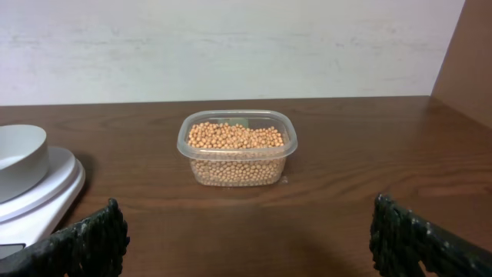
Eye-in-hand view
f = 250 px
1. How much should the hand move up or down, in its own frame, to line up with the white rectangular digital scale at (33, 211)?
Down by 0.122 metres.
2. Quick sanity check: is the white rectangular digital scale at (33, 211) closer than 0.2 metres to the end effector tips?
No.
